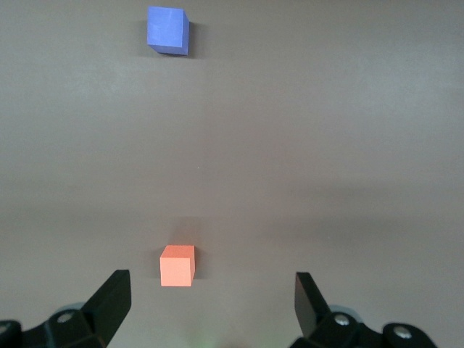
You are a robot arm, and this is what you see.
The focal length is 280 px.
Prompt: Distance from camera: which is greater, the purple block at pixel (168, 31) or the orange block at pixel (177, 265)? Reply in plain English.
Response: Measured from the camera, the farther of the purple block at pixel (168, 31) and the orange block at pixel (177, 265) is the orange block.

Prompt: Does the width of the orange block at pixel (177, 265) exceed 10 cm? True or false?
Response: false

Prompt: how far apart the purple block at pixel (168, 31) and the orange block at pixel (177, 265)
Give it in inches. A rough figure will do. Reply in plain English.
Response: From the purple block at pixel (168, 31) to the orange block at pixel (177, 265) it is 17 in.

